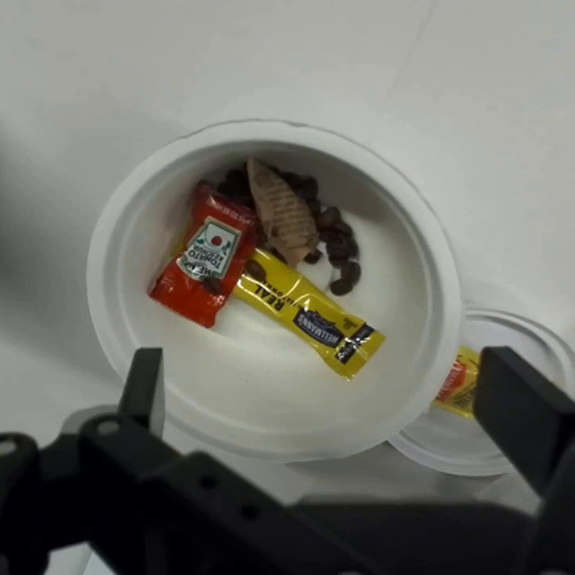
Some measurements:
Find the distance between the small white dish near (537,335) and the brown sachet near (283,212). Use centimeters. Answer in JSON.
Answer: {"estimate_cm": 12.2}
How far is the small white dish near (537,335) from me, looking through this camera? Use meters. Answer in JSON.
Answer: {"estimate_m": 0.252}
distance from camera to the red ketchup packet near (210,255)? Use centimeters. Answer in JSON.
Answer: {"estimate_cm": 25.8}
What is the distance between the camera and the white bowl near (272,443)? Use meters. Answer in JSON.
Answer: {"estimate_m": 0.255}
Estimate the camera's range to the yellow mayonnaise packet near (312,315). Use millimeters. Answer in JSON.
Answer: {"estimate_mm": 258}
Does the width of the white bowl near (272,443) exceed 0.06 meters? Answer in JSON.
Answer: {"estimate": true}
